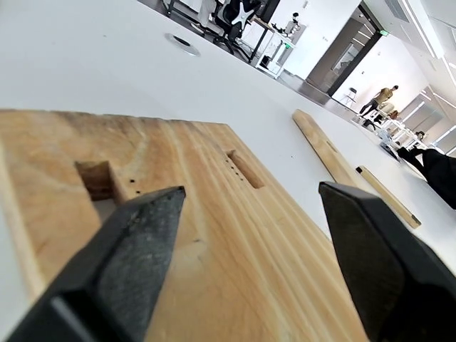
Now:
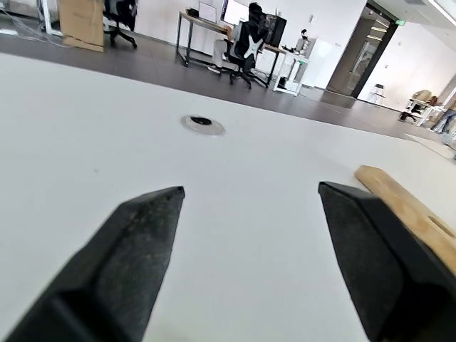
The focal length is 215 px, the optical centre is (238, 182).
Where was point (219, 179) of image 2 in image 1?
[189, 78]
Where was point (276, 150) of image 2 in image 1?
[239, 84]
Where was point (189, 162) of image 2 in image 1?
[168, 59]
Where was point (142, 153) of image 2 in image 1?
[132, 40]
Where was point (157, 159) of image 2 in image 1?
[143, 48]
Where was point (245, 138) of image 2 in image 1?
[216, 67]
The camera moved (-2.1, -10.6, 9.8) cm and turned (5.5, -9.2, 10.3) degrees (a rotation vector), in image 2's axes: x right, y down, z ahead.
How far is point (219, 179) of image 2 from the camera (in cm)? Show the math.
Match in image 1: (189, 78)
Lens distortion: small
With the camera's turn undone = (189, 78) rotated by (-5.5, 9.2, -10.3) degrees = (211, 111)
Shift in y = 111 − 179 = -68 px
Pixels from centre = 111 − 182 = -71 px
Depth = (focal length × move down − pixels from centre × move ahead) / shift = (215 × (-10.6) − (-71) × 9.8) / (-68) = (-2279 − (-695.8)) / (-68) = -1583.2 / (-68) = 23.3 cm
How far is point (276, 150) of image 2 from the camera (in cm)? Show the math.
Match in image 1: (239, 84)
Lens distortion: small
With the camera's turn undone = (239, 84) rotated by (-5.5, 9.2, -10.3) degrees = (258, 106)
Shift in y = 106 − 150 = -44 px
Pixels from centre = 106 − 182 = -76 px
Depth = (focal length × move down − pixels from centre × move ahead) / shift = (215 × (-10.6) − (-76) × 9.8) / (-44) = (-2279 − (-744.8)) / (-44) = -1534.2 / (-44) = 34.9 cm
